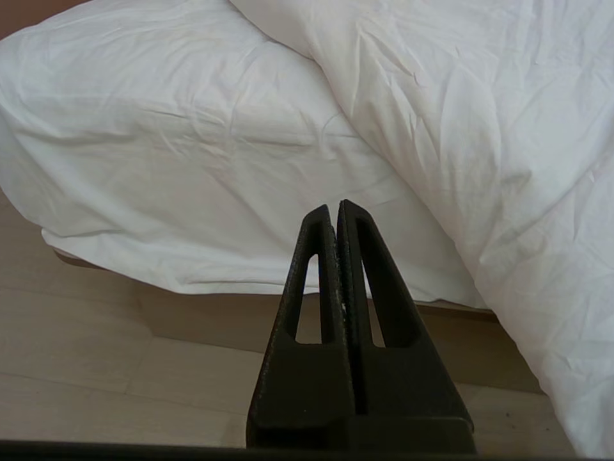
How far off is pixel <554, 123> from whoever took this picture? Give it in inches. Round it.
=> 14 inches from the camera.
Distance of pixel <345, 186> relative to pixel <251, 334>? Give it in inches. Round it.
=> They're about 18 inches apart.
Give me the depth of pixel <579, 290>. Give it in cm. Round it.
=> Maybe 31 centimetres.
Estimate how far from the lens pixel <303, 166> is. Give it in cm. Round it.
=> 48 centimetres or so.
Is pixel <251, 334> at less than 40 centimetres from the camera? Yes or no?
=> No
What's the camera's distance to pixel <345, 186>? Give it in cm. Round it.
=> Approximately 49 centimetres.
